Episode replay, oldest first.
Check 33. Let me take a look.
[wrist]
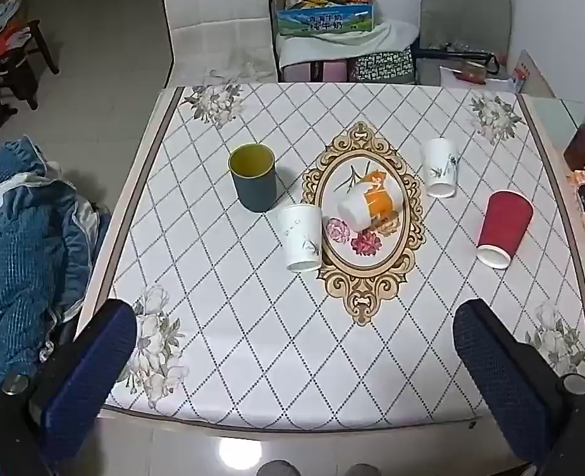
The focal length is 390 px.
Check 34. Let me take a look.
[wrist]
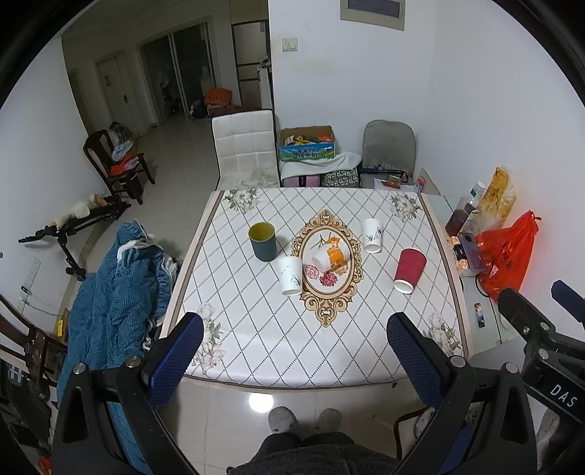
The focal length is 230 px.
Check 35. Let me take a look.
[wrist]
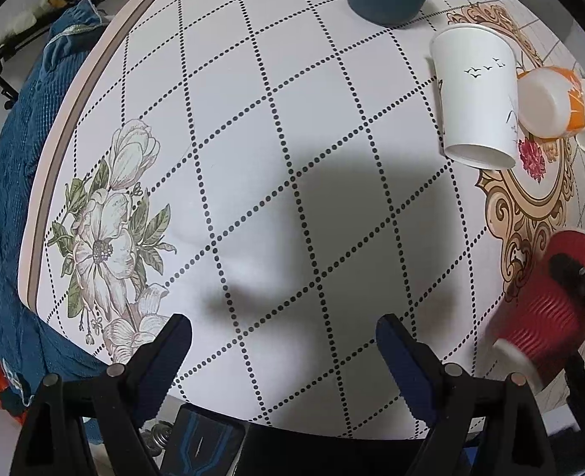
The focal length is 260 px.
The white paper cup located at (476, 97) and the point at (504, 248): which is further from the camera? The point at (504, 248).
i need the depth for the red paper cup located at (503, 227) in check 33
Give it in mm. Approximately 559 millimeters.
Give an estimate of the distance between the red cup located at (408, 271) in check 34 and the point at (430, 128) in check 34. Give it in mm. Approximately 1113 millimeters.
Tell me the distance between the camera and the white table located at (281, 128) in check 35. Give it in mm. Approximately 157 millimeters.
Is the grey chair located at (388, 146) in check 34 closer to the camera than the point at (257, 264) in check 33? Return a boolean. False
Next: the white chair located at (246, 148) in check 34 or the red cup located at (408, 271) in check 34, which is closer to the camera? The red cup.
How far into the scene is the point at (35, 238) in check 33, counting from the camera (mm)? Approximately 905 millimeters.
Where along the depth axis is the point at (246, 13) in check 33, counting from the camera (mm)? Approximately 1244 millimeters.
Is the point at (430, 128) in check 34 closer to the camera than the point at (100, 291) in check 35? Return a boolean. False
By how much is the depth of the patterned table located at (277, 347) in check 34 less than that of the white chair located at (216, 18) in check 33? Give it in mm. 741 millimeters.
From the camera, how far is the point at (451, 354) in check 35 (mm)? Approximately 158 millimeters.
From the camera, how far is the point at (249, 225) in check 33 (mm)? Approximately 656 millimeters.
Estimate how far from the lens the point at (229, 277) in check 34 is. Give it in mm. Approximately 634 millimeters.
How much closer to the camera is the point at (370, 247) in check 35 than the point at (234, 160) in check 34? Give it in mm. 1220 millimeters.
